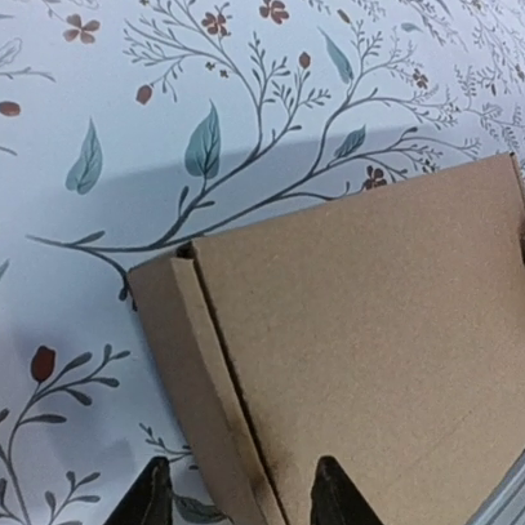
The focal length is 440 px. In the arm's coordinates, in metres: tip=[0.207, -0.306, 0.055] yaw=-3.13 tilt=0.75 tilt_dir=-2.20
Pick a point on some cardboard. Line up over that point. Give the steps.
Cardboard: pixel (365, 329)
Going straight down, the gripper lands at: (238, 474)
Offset right in the picture ≈ 0.038 m
Offset up in the picture ≈ 0.034 m
Picture right, in the arm's axes = (cos(yaw), sin(yaw)) = (cos(-3.13), sin(-3.13)) = (-1.000, -0.012)
Picture up, in the arm's axes = (-sin(yaw), cos(yaw)) = (0.012, -1.000)
Move = offset right · picture right + offset up · picture up = 0.038 · (-1.000, -0.012) + 0.034 · (0.012, -1.000) = (-0.038, -0.034) m
Goal = tip + move = (0.207, -0.306) + (-0.038, -0.034) = (0.169, -0.340) m
Length of the move = √((-0.038)² + (-0.034)²) = 0.051 m
Already lined up (within 0.02 m)? 0.051 ≥ 0.02, so no
